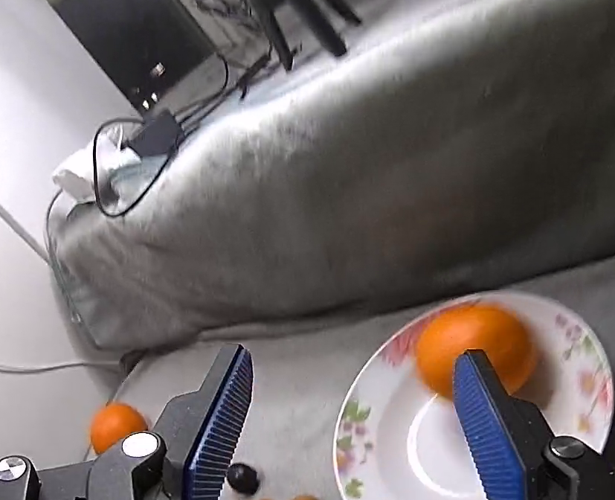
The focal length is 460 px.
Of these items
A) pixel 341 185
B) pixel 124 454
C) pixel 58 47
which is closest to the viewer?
pixel 124 454

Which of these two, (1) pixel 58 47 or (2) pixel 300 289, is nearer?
(2) pixel 300 289

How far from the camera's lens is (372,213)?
1.034 ft

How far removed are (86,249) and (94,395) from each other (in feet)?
0.75

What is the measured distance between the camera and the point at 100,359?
61.6cm

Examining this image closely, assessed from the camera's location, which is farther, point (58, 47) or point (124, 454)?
point (58, 47)

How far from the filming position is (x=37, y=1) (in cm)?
61.6

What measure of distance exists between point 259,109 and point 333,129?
0.242 feet

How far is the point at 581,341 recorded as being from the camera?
230mm

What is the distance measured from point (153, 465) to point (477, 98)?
0.24 metres

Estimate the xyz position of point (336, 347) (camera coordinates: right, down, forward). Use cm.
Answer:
(2.6, 8.8, 40.8)

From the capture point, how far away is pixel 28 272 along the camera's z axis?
55.9cm

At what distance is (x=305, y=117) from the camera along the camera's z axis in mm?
293

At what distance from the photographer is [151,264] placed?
1.498ft

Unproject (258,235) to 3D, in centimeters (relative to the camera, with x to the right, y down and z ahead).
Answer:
(-3.9, -1.2, 36.3)

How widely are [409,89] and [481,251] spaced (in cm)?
13.4

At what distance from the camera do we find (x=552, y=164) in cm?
25.2

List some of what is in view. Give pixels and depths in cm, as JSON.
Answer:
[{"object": "flowered white plate", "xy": [419, 485], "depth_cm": 25.7}, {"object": "large orange", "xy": [482, 325], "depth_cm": 24.9}]
